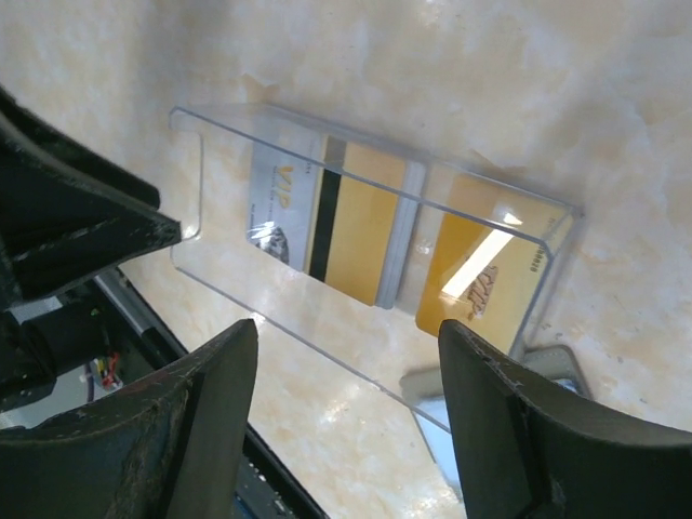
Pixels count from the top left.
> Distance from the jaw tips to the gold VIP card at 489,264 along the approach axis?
71 mm.
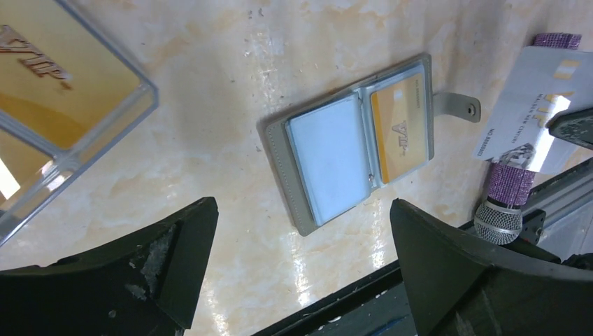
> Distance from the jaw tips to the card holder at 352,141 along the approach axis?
89 mm.
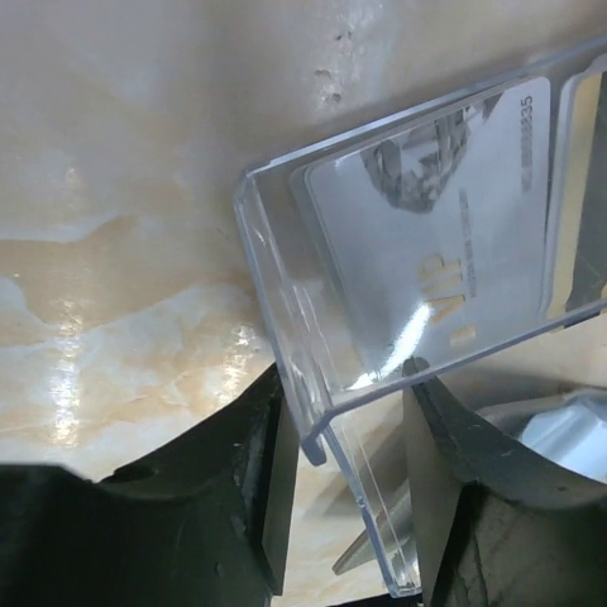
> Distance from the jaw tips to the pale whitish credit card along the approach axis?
24 mm.
